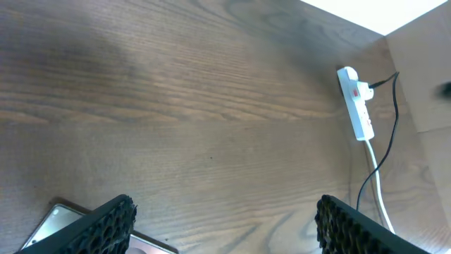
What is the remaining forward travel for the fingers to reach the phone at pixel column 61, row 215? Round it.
Approximately 10 cm.
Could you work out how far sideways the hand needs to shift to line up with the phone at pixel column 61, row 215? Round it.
18 cm to the left.
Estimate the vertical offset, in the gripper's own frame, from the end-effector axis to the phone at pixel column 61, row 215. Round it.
12 cm down.
